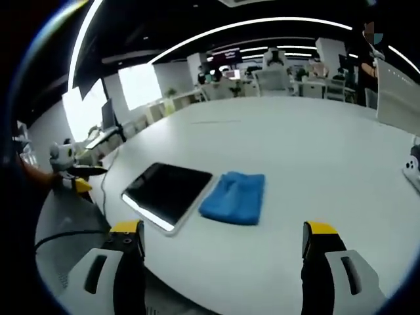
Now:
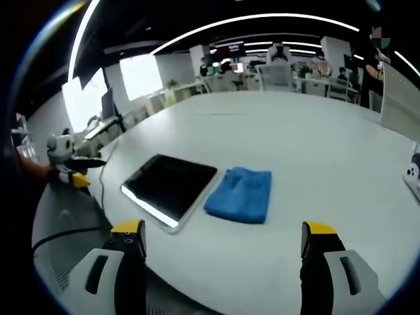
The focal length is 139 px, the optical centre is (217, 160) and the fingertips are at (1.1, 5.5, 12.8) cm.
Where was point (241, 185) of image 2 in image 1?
[235, 189]
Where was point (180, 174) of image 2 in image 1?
[177, 180]
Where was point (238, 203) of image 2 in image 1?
[232, 206]
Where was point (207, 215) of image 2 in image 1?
[202, 218]
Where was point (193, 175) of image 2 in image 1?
[189, 181]
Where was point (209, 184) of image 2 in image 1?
[204, 188]
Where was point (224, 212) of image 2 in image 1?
[219, 215]
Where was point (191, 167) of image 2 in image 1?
[188, 173]
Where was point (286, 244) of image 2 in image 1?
[281, 245]
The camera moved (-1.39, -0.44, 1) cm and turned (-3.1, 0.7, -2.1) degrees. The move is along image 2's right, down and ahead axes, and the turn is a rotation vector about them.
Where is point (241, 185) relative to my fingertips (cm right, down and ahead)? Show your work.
Same point in image 1: (235, 189)
Lens distortion: small
Without the rotation = (235, 189) rotated by (3.1, -0.7, 2.1) degrees = (232, 182)
Disparity in x = 232 - 241 = -9 px, too small to triangulate
Estimated depth ≈ 22.9 cm
Right of the camera ≈ 4.2 cm
Down from the camera ≈ 4.2 cm
Offset = (right, down, depth) - fingertips = (4.2, 4.2, 22.9) - (1.1, 5.5, 12.8) = (3.1, -1.3, 10.1) cm
Would the fingertips close on that exact spot? no
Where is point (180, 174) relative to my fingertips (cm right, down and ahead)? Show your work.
Same point in image 1: (177, 180)
Lens distortion: small
Without the rotation = (177, 180) rotated by (3.1, -0.7, 2.1) degrees = (175, 171)
Disparity in x = 175 - 180 = -5 px, too small to triangulate
Estimated depth ≈ 29.9 cm
Right of the camera ≈ -8.2 cm
Down from the camera ≈ 3.0 cm
Offset = (right, down, depth) - fingertips = (-8.2, 3.0, 29.9) - (1.1, 5.5, 12.8) = (-9.3, -2.5, 17.1) cm
Would the fingertips close on that exact spot? no
